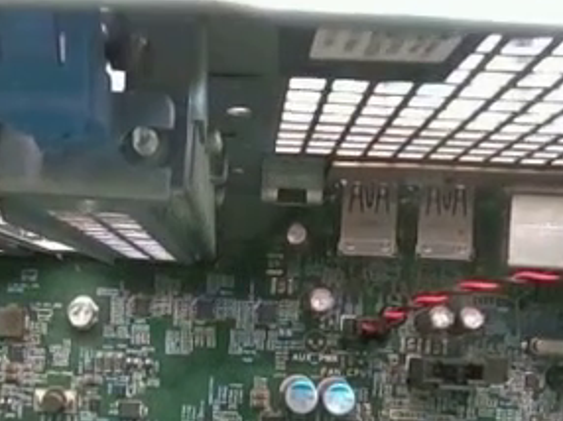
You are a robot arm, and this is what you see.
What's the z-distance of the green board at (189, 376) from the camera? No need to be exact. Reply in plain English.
Relative to the camera, the green board at (189, 376) sits at a depth of 191 millimetres.
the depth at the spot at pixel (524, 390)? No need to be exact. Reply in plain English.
The image puts the spot at pixel (524, 390) at a depth of 195 millimetres.
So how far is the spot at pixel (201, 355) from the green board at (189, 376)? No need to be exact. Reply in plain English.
The distance of the spot at pixel (201, 355) from the green board at (189, 376) is about 6 millimetres.
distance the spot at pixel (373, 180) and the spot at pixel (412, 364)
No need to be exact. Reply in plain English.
Between the spot at pixel (373, 180) and the spot at pixel (412, 364), the distance is 49 millimetres.
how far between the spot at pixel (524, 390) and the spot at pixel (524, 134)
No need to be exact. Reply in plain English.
The spot at pixel (524, 390) and the spot at pixel (524, 134) are 83 millimetres apart.
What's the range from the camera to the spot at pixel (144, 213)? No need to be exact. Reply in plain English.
The distance from the camera to the spot at pixel (144, 213) is 101 millimetres.
